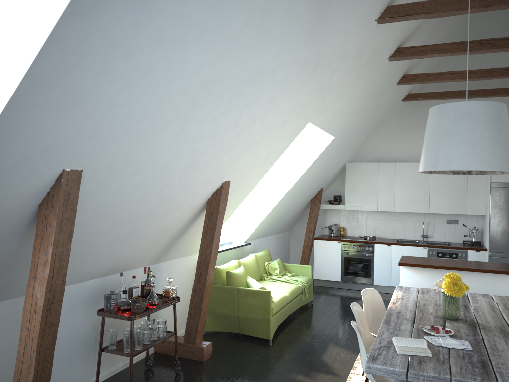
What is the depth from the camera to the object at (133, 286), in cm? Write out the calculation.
Edge pixels: (133, 275), (133, 296)
Physical size parallel to the image plane ≈ 19.7 cm
Apparent size = 296 - 275 = 21 px
Focal length ≈ 440 px
Depth = focal length · physical size / apparent size = 440 · 19.7 / 21 = 412.8 cm
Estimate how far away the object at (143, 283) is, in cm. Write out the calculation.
Edge pixels: (145, 266), (141, 295)
Physical size parallel to the image plane ≈ 28.0 cm
Apparent size = √((145 - 141)² + (295 - 266)²) = 29 px
Depth = focal length · physical size / apparent size = 440 · 28.0 / 29 = 424.8 cm
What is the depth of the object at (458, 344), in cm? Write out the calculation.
Edge pixels: (441, 340), (470, 345)
Physical size parallel to the image plane ≈ 19.8 cm
Apparent size = √((470 - 441)² + (345 - 340)²) = 29 px
Depth = focal length · physical size / apparent size = 440 · 19.8 / 29 = 300.4 cm
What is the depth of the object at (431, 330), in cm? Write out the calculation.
Edge pixels: (418, 327), (447, 331)
Physical size parallel to the image plane ≈ 21.1 cm
Apparent size = √((447 - 418)² + (331 - 327)²) = 29 px
Depth = focal length · physical size / apparent size = 440 · 21.1 / 29 = 320.1 cm
